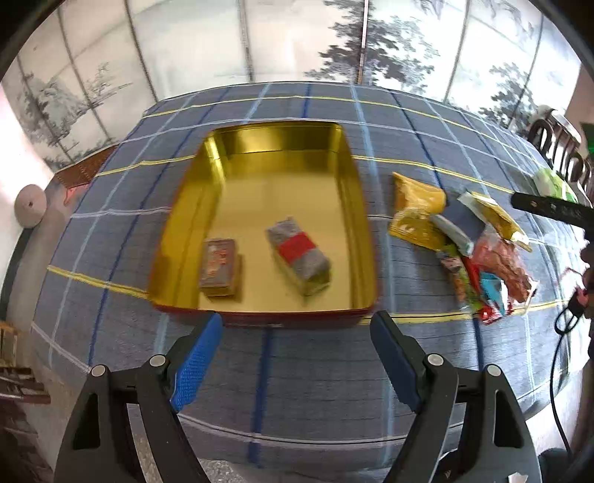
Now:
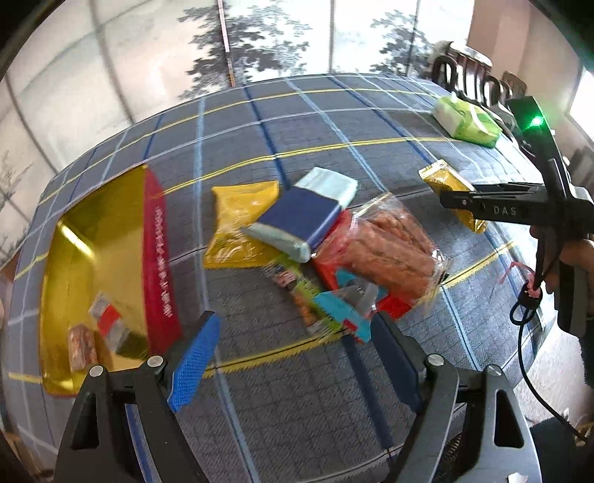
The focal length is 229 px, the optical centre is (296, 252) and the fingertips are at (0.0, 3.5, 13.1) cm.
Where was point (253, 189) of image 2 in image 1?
[427, 188]
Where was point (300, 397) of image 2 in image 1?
[444, 355]
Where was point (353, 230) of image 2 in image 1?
[494, 246]
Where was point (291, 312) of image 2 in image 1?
[447, 289]
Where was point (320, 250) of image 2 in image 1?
[474, 252]
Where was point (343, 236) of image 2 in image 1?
[488, 247]
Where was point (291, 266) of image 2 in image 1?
[456, 256]
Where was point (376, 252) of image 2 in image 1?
[505, 264]
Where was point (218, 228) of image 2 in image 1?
[405, 206]
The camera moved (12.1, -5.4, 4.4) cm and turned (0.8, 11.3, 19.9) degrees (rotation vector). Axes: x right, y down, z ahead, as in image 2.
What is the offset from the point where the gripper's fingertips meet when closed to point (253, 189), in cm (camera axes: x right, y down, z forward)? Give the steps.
In image 1: (427, 188)
Lens distortion: too large to triangulate
Depth ~ 22.4 cm
Right of the camera ~ -4.3 cm
Down from the camera ~ -6.4 cm
Offset = (right, down, depth) - fingertips = (-4.3, -6.4, 22.4) - (0.0, 3.5, 13.1) = (-4.3, -9.9, 9.3) cm
Is that point where the fingertips would close? no
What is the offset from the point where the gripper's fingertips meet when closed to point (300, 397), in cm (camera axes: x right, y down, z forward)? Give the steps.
In image 1: (444, 355)
Lens distortion: too large to triangulate
Depth ~ 14.1 cm
Right of the camera ~ 0.3 cm
Down from the camera ~ 10.4 cm
Offset = (right, down, depth) - fingertips = (0.3, 10.4, 14.1) - (0.0, 3.5, 13.1) = (0.3, 6.9, 1.0) cm
Is that point where the fingertips would close? no
